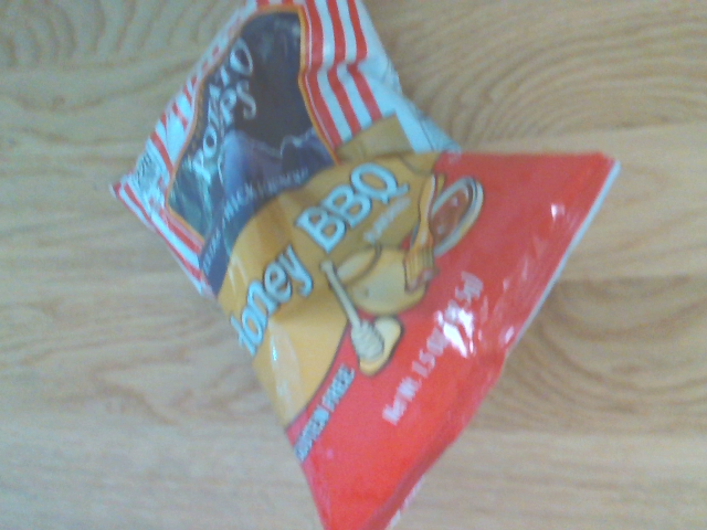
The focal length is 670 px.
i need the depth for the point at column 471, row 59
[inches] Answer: 10.0 inches
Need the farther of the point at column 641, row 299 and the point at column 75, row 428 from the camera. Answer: the point at column 75, row 428
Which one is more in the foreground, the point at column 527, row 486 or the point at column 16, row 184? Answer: the point at column 527, row 486
